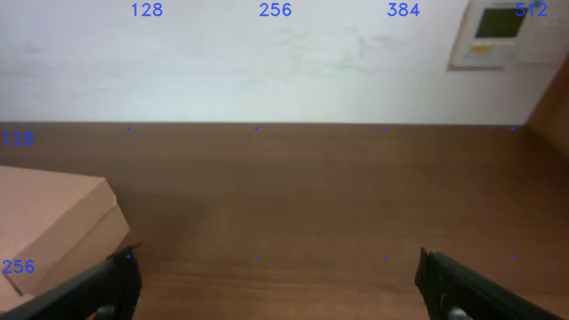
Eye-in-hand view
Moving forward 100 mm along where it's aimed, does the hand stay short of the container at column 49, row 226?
yes
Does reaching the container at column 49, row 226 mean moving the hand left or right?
left
